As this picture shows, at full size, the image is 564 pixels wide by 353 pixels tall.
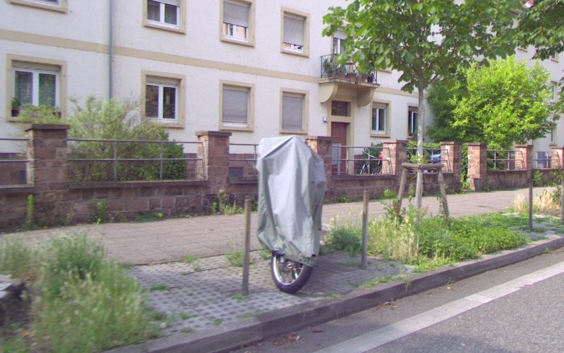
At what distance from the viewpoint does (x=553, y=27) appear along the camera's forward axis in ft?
35.4

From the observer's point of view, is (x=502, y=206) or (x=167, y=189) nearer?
(x=167, y=189)

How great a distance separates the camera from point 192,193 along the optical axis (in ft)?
30.6

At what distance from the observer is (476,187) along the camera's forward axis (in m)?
16.2

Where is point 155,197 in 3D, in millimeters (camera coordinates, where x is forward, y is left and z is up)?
(8836, 2293, -351)

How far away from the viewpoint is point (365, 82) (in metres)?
19.7

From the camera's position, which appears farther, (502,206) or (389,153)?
(389,153)

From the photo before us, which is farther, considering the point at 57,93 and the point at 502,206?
the point at 57,93

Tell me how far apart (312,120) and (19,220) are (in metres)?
13.2

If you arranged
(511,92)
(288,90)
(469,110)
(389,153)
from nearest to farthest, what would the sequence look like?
1. (389,153)
2. (288,90)
3. (469,110)
4. (511,92)

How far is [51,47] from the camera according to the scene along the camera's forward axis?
42.9 feet

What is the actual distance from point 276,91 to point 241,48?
6.87 ft

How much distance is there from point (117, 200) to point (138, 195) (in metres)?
0.39

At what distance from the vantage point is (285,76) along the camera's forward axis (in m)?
18.2

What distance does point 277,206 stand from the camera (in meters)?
4.96

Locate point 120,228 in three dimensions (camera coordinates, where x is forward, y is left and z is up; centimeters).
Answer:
(768, 254, -79)

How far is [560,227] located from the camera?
29.0 feet

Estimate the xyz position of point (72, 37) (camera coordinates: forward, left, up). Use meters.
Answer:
(13.40, 5.86, 3.73)

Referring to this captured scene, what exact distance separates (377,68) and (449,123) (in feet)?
52.3

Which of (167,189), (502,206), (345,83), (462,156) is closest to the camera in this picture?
(167,189)

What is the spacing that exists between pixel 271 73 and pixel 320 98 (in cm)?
261

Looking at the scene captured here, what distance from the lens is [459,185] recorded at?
593 inches

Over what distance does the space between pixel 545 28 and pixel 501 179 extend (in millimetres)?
6921
